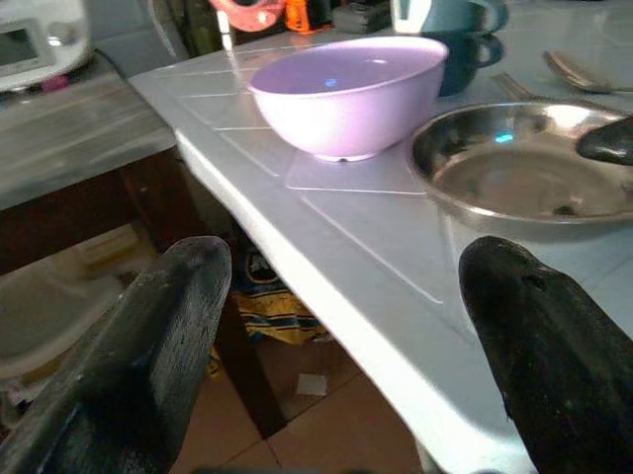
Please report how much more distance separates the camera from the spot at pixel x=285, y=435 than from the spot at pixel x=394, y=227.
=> 62.6 centimetres
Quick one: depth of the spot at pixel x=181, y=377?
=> 7.2 centimetres
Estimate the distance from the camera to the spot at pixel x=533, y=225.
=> 19.2 centimetres
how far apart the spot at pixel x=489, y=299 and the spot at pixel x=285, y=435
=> 88.0 centimetres
